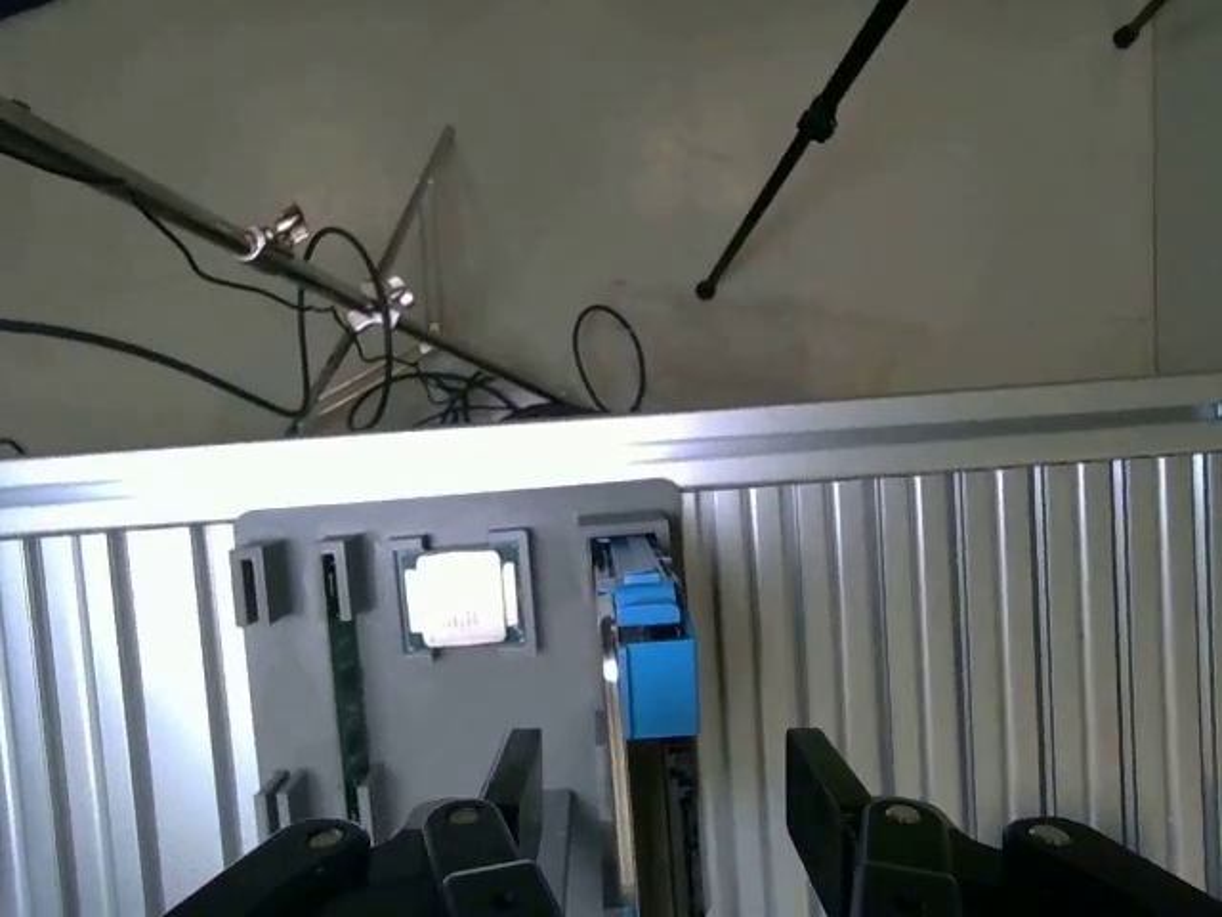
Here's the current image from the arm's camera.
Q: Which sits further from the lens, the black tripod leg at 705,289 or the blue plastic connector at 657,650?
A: The black tripod leg
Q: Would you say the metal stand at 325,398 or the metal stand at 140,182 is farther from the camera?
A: The metal stand at 325,398
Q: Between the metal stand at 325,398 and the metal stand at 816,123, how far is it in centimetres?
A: About 72.4 cm
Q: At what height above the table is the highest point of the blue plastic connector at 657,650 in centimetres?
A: About 16.6 cm
